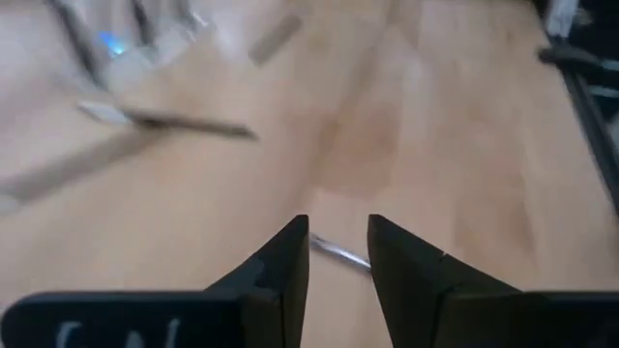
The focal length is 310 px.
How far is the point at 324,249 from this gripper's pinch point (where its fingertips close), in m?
0.08

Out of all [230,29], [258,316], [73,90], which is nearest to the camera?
[258,316]

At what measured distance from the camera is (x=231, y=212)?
0.671ft

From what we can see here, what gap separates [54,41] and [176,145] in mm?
239

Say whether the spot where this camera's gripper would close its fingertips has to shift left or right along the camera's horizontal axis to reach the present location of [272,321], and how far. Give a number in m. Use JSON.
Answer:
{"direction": "left", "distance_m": 0.017}

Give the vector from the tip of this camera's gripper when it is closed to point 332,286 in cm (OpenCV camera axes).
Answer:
(0.1, 4.2, 6.6)

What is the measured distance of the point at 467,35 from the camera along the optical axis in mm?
378

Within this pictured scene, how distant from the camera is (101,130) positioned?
252 millimetres

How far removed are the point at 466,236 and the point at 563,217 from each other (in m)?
0.07

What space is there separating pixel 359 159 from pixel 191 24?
0.914 feet

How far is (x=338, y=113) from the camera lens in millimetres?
273

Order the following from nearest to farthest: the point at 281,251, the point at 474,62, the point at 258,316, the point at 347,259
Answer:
1. the point at 258,316
2. the point at 281,251
3. the point at 347,259
4. the point at 474,62

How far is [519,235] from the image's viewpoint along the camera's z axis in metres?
0.20

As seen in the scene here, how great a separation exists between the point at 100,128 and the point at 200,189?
0.11m

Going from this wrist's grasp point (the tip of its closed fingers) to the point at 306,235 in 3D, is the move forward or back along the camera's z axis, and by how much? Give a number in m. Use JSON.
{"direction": "back", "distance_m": 0.020}

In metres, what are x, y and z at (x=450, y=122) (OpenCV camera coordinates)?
(0.119, -0.047, 0.270)

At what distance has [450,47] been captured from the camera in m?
0.35

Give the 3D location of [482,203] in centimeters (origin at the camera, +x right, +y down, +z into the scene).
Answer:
(11.8, 1.8, 21.6)

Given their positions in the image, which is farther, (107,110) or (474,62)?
(474,62)

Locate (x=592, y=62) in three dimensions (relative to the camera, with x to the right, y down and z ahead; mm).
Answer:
(290, -119, 321)

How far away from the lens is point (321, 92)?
29.3cm

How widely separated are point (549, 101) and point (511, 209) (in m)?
0.15

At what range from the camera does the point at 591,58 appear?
32.7cm

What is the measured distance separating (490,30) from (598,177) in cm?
23.9

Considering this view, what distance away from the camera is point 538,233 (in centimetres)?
20.2

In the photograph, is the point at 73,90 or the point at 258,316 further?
the point at 73,90

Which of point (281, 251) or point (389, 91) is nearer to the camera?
point (281, 251)
